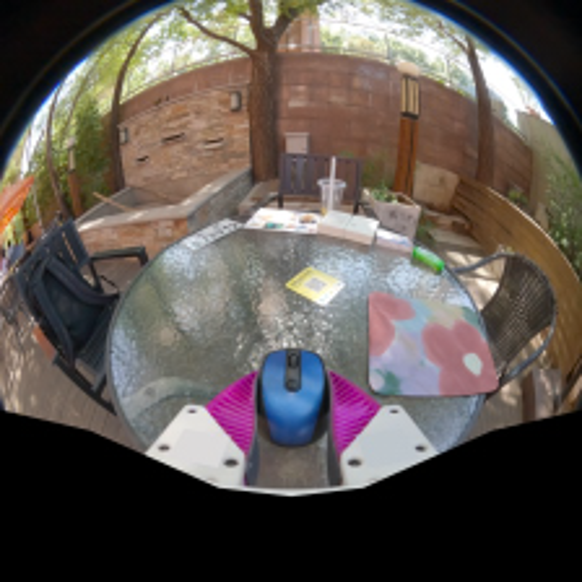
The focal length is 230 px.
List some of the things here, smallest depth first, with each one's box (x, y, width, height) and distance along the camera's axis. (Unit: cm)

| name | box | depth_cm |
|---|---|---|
| floral mouse pad | [369, 291, 127, 107] | 31.3 |
| yellow sticky note | [286, 268, 60, 39] | 43.4 |
| green marker | [413, 247, 31, 26] | 49.9 |
| open book | [317, 210, 62, 34] | 57.5 |
| clear plastic cup | [317, 179, 29, 37] | 63.4 |
| black patio chair | [252, 153, 109, 60] | 119.5 |
| stone planter | [369, 192, 52, 47] | 163.4 |

